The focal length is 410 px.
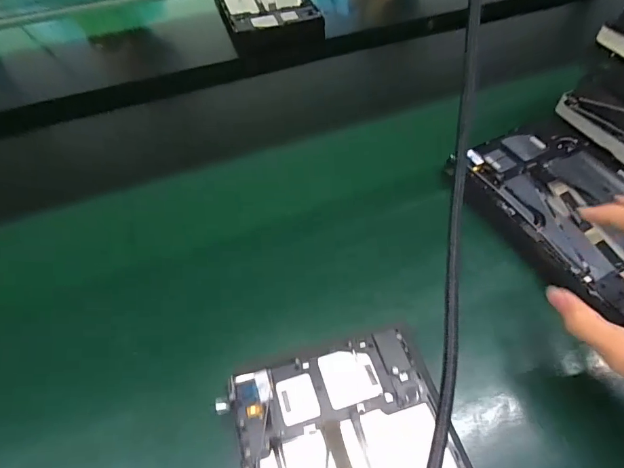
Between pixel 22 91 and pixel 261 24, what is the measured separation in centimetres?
164.7

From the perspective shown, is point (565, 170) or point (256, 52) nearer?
point (565, 170)

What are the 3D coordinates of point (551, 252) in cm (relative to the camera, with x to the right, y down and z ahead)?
(23.2, 1.9, 39.4)

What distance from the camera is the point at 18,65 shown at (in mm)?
1740

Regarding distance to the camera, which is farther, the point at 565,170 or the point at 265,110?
the point at 265,110

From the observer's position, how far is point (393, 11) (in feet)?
3.941

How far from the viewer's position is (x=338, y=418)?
1.012 feet

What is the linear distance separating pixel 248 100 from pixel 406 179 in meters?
0.611

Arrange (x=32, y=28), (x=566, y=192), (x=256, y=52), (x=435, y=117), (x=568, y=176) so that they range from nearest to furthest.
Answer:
1. (x=566, y=192)
2. (x=568, y=176)
3. (x=435, y=117)
4. (x=256, y=52)
5. (x=32, y=28)

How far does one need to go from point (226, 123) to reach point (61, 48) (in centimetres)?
41.8

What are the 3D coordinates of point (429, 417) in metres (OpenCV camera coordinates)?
(0.090, 0.141, 0.307)

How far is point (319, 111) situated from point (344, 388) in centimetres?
87.2

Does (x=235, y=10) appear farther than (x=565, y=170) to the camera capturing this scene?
Yes

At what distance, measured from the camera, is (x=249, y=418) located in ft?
0.999

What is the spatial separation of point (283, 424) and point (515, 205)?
319 mm

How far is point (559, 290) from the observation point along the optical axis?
0.319 meters

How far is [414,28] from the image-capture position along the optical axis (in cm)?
70.5

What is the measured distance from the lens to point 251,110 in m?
1.046

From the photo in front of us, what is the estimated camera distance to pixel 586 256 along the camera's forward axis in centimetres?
39.1

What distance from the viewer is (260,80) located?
1022mm

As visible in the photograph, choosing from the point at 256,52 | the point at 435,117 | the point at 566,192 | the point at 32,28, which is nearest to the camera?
the point at 566,192

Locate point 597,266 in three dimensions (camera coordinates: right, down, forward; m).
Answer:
(0.271, 0.031, 0.384)

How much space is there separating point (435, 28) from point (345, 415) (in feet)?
2.122
